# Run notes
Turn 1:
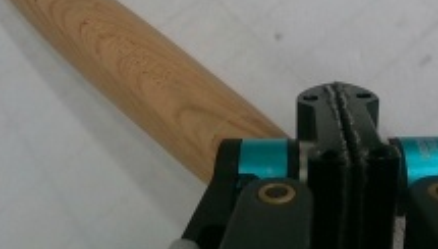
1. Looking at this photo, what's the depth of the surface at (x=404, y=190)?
73 millimeters
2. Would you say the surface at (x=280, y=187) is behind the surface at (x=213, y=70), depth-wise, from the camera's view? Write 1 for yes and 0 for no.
0
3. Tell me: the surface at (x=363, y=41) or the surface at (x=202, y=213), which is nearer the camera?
The surface at (x=202, y=213)
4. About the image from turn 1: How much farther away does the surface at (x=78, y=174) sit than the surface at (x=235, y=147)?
46 millimeters
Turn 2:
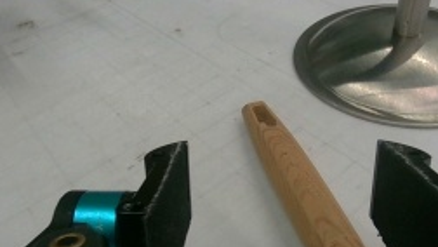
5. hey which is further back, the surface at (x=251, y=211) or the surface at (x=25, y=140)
The surface at (x=25, y=140)
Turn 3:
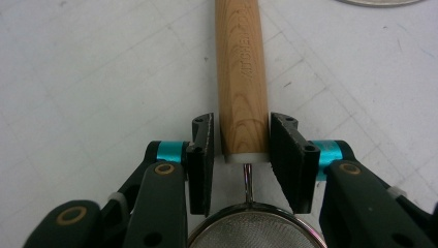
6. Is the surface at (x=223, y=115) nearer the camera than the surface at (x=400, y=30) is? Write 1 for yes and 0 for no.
1
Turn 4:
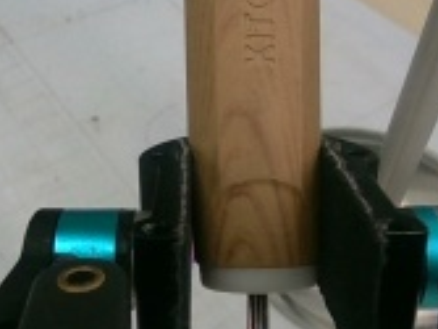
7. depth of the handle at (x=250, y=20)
92 millimeters
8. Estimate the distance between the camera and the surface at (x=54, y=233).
78 millimeters
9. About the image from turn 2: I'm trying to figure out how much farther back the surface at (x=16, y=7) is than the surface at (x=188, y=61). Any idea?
124 millimeters
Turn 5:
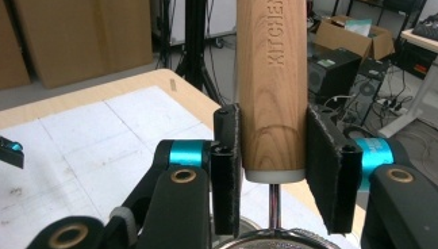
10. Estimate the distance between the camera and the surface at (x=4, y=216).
436 millimeters
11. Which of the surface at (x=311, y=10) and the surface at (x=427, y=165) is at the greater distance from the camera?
The surface at (x=311, y=10)
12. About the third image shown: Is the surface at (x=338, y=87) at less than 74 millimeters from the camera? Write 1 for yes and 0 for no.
0
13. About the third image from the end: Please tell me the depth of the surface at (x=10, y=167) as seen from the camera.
107 millimeters
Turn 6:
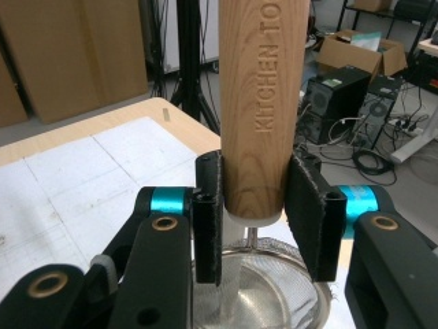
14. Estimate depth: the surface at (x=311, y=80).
1605 millimeters
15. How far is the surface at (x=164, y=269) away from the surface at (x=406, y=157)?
1813 millimeters
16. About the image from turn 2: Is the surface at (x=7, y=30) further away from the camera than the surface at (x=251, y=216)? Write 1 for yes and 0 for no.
1
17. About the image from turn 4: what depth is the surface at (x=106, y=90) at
380 millimeters
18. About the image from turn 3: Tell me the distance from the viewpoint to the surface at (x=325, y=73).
120 millimeters
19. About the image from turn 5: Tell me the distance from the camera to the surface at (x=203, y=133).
609 millimeters
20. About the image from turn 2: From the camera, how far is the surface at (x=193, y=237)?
173 millimeters
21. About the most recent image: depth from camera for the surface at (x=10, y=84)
1662 millimeters
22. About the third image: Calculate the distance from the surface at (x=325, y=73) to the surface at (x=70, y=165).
137 millimeters
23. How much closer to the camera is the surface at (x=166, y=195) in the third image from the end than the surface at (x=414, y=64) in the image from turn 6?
2339 millimeters
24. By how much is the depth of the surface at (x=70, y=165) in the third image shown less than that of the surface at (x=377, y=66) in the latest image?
2061 millimeters
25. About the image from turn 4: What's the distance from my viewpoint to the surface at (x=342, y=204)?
86 millimeters
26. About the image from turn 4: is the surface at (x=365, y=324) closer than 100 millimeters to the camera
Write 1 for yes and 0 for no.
1
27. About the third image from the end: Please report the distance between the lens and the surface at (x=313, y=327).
271 millimeters
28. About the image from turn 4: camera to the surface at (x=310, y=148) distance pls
95 millimeters
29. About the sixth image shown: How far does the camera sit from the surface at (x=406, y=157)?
1560 millimeters
